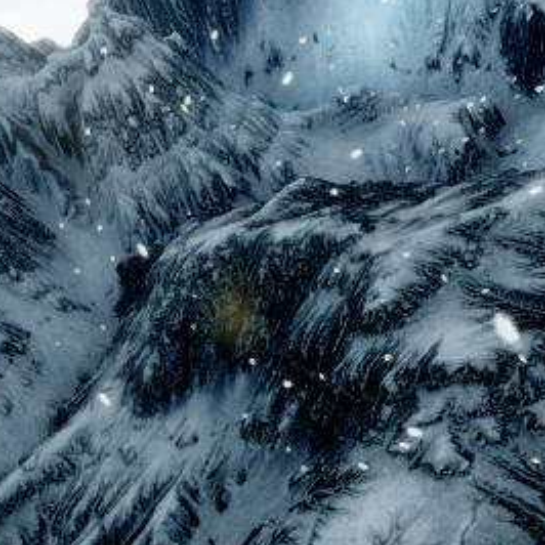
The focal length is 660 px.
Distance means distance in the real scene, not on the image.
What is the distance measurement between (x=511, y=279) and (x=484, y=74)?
13.8 metres

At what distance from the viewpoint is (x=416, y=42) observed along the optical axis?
2248 cm

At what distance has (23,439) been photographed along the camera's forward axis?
45.8ft

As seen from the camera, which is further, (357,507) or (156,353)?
(156,353)

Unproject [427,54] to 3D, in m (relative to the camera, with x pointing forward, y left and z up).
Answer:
(21.84, -4.79, 6.35)

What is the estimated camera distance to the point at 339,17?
25248mm

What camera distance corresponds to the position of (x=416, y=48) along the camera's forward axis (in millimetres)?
22404

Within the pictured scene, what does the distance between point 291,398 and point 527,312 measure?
10.3 feet

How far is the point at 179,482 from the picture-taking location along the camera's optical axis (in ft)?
28.7

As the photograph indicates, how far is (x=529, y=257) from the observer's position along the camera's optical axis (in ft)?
23.5

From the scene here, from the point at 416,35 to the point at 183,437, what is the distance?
56.6ft

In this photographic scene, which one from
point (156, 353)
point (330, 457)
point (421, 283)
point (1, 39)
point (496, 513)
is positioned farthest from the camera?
point (1, 39)

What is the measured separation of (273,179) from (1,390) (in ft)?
27.7

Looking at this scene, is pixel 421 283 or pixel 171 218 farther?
pixel 171 218

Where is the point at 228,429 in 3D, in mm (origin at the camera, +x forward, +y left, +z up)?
(8912, 608, -2213)

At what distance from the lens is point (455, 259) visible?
7.54 m

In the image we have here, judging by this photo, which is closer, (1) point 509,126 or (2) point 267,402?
(2) point 267,402

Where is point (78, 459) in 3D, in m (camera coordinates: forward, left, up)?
(10.93, 3.31, -3.24)

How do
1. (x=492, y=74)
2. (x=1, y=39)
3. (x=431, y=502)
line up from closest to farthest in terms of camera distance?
1. (x=431, y=502)
2. (x=492, y=74)
3. (x=1, y=39)

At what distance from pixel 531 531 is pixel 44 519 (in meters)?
8.26

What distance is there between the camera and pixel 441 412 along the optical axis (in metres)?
5.91

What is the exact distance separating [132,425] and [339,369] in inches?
186

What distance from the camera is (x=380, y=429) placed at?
21.1ft
